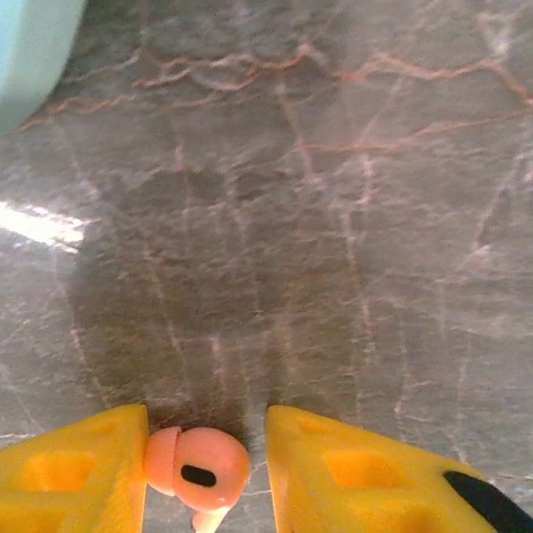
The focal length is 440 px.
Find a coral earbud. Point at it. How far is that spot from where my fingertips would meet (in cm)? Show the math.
Where the fingertips would meet: at (210, 424), depth: about 9.3 cm
Coral earbud: at (197, 464), depth: about 8.6 cm
Ahead = object depth - fingertip depth = 8.6 - 9.3 = -0.7 cm
Right of the fingertips: about -0.3 cm
Down from the fingertips: about 0.5 cm
Distance = sqrt(ahead^2 + right^2 + down^2) = sqrt((-0.7)^2 + (-0.3)^2 + 0.5^2) = 0.9 cm
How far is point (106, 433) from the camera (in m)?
0.077
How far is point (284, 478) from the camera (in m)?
0.076
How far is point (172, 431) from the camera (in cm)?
9.1
